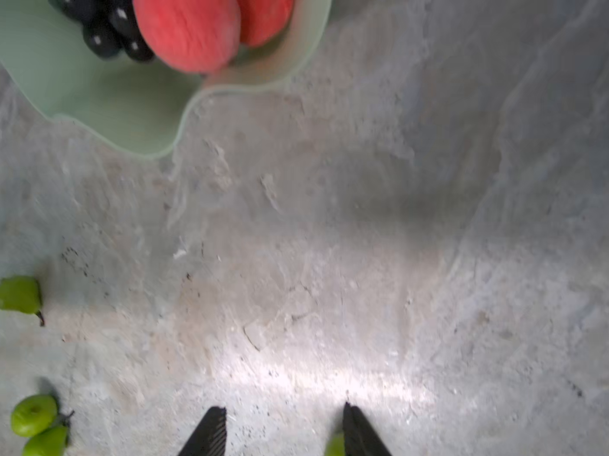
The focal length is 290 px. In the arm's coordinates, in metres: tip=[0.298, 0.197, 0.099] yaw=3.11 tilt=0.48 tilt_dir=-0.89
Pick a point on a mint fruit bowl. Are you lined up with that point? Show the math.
Mint fruit bowl: at (132, 101)
Spot straight below the gripper: (327, 326)
Error right in the image ≈ -0.097 m
Error up in the image ≈ 0.120 m
Image right, in the arm's axes = (cos(yaw), sin(yaw)) = (cos(3.11), sin(3.11)) = (-1.000, 0.032)
Image up, in the arm's axes = (-sin(yaw), cos(yaw)) = (-0.032, -1.000)
Move = error right × image right + error up × image up = -0.097 × (-1.000, 0.032) + 0.120 × (-0.032, -1.000) = (0.093, -0.123) m
Goal = tip + move = (0.298, 0.197) + (0.093, -0.123) = (0.391, 0.074) m
Distance to move = √(0.093² + (-0.123)²) = 0.154 m
Lined up (within 0.02 m)? 0.154 ≥ 0.02, so no
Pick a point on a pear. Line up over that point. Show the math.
Pear: at (16, 293)
Spot straight below the gripper: (327, 326)
Error right in the image ≈ -0.255 m
Error up in the image ≈ 0.007 m
Image right, in the arm's axes = (cos(yaw), sin(yaw)) = (cos(3.11), sin(3.11)) = (-1.000, 0.032)
Image up, in the arm's axes = (-sin(yaw), cos(yaw)) = (-0.032, -1.000)
Move = error right × image right + error up × image up = -0.255 × (-1.000, 0.032) + 0.007 × (-0.032, -1.000) = (0.255, -0.015) m
Goal = tip + move = (0.298, 0.197) + (0.255, -0.015) = (0.553, 0.182) m
Distance to move = √(0.255² + (-0.015)²) = 0.255 m
Lined up before moving (within 0.02 m)? 0.255 ≥ 0.02, so no
